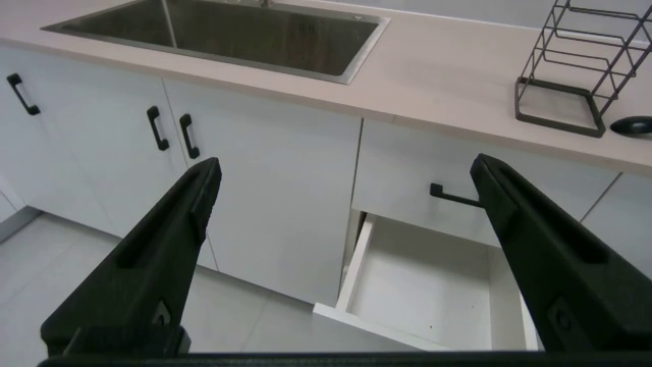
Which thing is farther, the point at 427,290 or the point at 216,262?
the point at 216,262

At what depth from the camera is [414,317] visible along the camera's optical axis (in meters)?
0.70

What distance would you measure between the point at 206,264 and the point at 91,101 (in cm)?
52.7

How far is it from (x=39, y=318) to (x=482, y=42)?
56.67 inches

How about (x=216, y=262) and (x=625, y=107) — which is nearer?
(x=625, y=107)

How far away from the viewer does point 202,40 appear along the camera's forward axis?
3.325ft

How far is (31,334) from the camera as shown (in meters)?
0.96

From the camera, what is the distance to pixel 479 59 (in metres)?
0.71

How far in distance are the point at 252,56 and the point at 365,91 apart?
56.0 cm

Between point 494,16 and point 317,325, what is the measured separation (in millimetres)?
915

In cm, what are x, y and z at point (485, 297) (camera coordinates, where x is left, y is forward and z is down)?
(-35.9, 74.5, 24.2)

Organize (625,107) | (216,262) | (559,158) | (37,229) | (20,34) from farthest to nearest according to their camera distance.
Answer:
(37,229), (216,262), (20,34), (625,107), (559,158)

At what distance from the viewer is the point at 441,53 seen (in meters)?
0.73

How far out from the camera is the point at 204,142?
2.256ft

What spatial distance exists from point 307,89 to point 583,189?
0.46 metres

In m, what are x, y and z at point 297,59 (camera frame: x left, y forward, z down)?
(0.077, 0.958, -0.371)

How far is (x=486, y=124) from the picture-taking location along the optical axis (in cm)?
50.0

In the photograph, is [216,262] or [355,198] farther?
[216,262]

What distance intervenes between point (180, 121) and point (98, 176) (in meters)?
0.42

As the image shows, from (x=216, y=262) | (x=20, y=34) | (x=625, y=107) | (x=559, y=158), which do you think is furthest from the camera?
(x=216, y=262)

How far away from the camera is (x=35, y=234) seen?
1.18m

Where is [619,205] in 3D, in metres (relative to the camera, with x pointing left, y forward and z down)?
(-0.449, 0.506, 0.025)

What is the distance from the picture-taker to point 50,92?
74.5 centimetres
